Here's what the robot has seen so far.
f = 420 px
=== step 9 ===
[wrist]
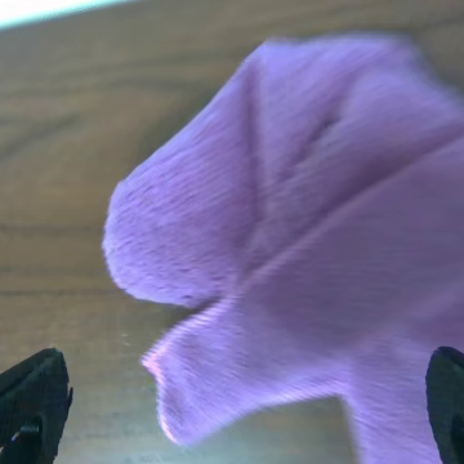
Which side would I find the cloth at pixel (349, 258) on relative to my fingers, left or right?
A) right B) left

A) right

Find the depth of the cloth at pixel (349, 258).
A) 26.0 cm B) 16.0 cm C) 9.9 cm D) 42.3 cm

B) 16.0 cm

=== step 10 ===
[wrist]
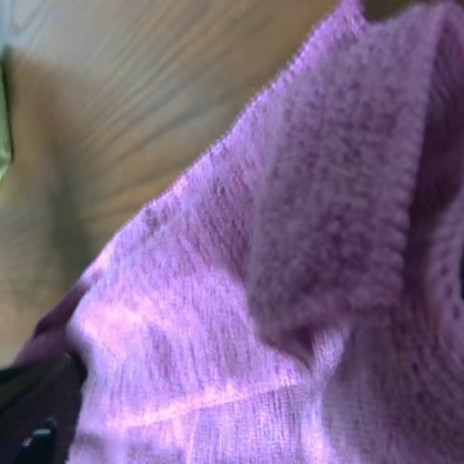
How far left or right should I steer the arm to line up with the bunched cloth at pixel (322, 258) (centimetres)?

right by 1.3 cm

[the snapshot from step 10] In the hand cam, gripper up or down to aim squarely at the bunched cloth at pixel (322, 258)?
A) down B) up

B) up

